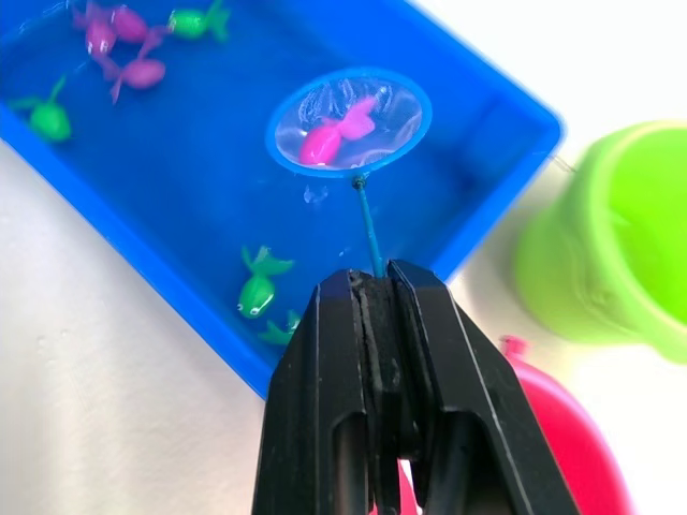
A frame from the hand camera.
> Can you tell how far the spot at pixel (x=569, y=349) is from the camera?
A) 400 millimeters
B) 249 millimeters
B
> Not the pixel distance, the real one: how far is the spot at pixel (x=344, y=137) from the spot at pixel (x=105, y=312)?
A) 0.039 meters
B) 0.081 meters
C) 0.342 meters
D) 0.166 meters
D
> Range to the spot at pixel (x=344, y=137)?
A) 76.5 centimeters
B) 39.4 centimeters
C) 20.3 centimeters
C
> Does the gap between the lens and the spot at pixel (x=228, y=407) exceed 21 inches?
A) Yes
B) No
B
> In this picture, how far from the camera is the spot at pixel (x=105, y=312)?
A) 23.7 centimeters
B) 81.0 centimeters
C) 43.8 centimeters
A
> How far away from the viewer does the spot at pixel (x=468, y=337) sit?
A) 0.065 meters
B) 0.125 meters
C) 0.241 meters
A
